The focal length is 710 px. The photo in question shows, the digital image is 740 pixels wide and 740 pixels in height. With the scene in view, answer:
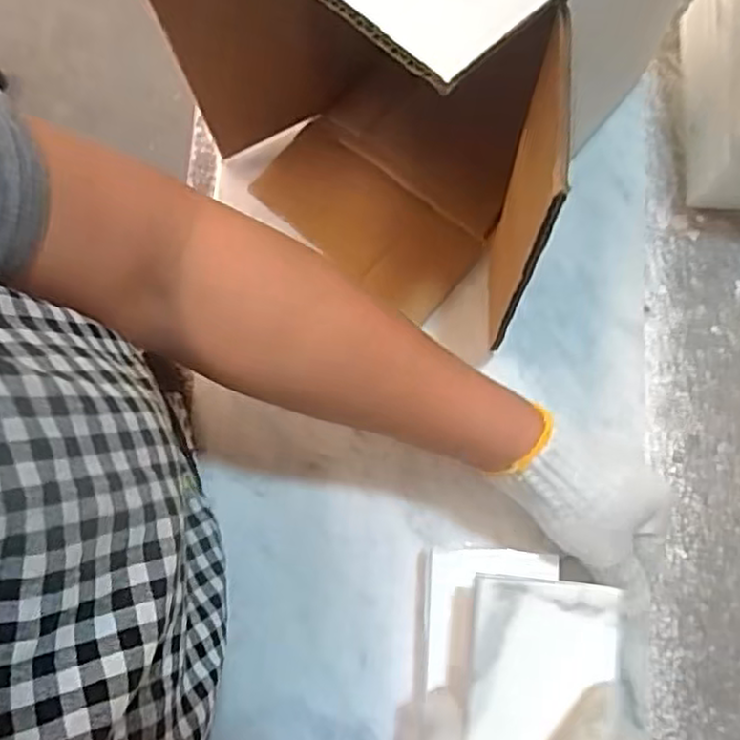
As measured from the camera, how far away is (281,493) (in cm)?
46.7

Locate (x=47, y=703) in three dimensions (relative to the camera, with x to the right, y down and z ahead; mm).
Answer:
(-89, 93, 187)

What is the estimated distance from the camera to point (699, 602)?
45.2cm

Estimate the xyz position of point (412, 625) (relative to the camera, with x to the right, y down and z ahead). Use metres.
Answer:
(0.026, 0.166, 0.440)

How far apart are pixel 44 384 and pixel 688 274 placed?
0.45 metres

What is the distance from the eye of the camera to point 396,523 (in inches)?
18.02

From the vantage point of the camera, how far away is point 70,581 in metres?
0.19

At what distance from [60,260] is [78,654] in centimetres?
14.4

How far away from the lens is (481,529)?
0.45 m

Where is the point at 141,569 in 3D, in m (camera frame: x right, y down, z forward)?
(-0.072, 0.064, 0.218)

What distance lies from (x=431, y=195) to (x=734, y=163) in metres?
0.20

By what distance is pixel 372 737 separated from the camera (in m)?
0.42

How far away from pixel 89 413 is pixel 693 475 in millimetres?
404

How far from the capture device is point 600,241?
505mm

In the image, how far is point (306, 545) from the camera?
45.9cm

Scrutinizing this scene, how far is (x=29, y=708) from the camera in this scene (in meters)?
0.18

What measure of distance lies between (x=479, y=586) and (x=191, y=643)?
0.15 meters
